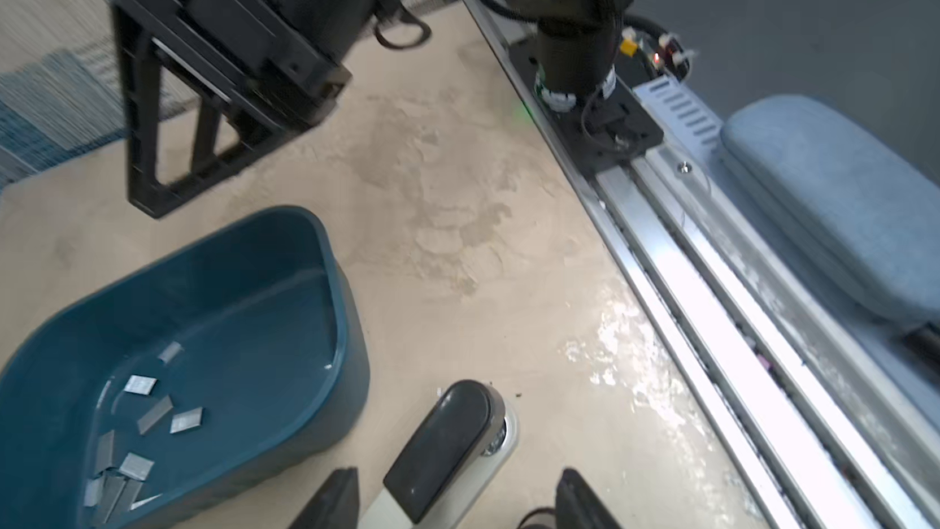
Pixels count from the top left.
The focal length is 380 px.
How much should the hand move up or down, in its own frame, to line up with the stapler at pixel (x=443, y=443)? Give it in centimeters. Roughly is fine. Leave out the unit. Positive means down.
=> 6
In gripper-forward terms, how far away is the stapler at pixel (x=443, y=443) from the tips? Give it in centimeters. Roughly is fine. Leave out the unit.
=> 6
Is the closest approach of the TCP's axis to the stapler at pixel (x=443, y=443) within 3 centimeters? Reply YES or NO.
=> NO
